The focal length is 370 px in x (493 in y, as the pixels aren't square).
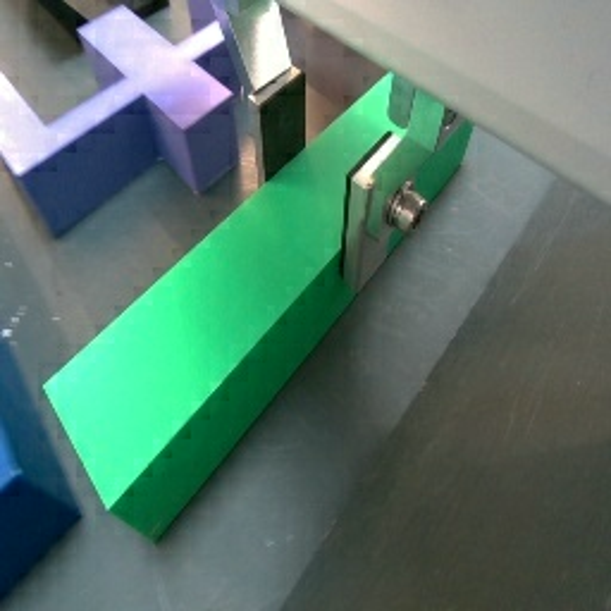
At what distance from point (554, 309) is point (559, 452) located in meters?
0.044

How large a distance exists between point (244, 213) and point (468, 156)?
0.135 m

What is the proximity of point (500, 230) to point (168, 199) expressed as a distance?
16.8cm

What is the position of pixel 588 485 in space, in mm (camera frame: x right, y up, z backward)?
(85, -40, -108)

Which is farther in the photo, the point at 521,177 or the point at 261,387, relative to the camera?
the point at 521,177

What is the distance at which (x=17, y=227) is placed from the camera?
185 mm

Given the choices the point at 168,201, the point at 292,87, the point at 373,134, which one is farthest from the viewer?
the point at 168,201

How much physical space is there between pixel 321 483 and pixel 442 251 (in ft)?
0.330

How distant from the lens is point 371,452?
13.6cm

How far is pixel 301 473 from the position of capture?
0.133 m

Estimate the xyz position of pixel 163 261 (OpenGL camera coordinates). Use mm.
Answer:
(-64, 16, -175)

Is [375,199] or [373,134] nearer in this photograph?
[375,199]

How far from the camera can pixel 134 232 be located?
7.20 inches

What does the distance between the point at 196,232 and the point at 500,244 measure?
0.147 metres

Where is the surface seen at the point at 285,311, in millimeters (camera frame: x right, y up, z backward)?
(-5, -2, -131)

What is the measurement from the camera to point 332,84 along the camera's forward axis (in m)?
0.236

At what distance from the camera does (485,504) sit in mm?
112

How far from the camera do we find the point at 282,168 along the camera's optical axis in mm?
158

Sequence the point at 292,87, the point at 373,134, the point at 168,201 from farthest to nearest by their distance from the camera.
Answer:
1. the point at 168,201
2. the point at 373,134
3. the point at 292,87

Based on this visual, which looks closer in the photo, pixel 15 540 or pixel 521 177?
pixel 15 540

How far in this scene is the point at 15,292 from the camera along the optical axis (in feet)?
0.551

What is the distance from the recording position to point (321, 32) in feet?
0.864

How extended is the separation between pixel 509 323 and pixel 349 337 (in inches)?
2.46
